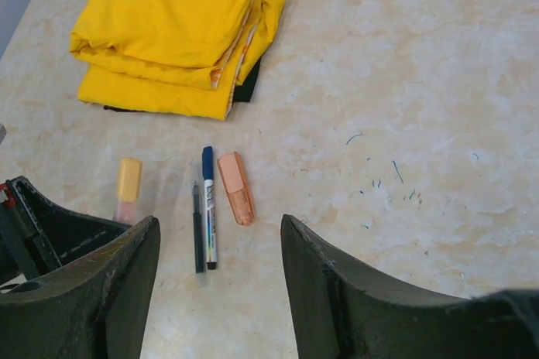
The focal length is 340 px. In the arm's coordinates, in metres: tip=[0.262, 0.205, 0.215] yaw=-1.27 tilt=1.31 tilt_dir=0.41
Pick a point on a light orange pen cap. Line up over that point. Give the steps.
Light orange pen cap: at (230, 162)
Spot straight below the gripper: (301, 277)
Offset right in the image ≈ -0.066 m
Offset up in the image ≈ 0.126 m
Image right, in the arm's axes = (cos(yaw), sin(yaw)) = (cos(-1.27), sin(-1.27)) = (0.296, -0.955)
Image up, in the arm's axes = (-sin(yaw), cos(yaw)) = (0.955, 0.296)
Move = offset right · image right + offset up · image up = -0.066 · (0.296, -0.955) + 0.126 · (0.955, 0.296) = (0.101, 0.100) m
Goal = tip + move = (0.262, 0.205) + (0.101, 0.100) = (0.363, 0.305) m
Length of the move = √(0.101² + 0.100²) = 0.142 m
Lined up before the move (within 0.02 m)? 0.142 ≥ 0.02, so no
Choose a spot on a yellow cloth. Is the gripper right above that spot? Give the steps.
Yellow cloth: at (152, 70)
Spot straight below the gripper: (301, 277)
Offset right in the image ≈ -0.160 m
Offset up in the image ≈ 0.259 m
Image right, in the arm's axes = (cos(yaw), sin(yaw)) = (cos(-1.27), sin(-1.27)) = (0.296, -0.955)
Image up, in the arm's axes = (-sin(yaw), cos(yaw)) = (0.955, 0.296)
Move = offset right · image right + offset up · image up = -0.160 · (0.296, -0.955) + 0.259 · (0.955, 0.296) = (0.200, 0.229) m
Goal = tip + move = (0.262, 0.205) + (0.200, 0.229) = (0.462, 0.434) m
Length of the move = √(0.200² + 0.229²) = 0.304 m
Lined up (within 0.02 m)? 0.304 ≥ 0.02, so no
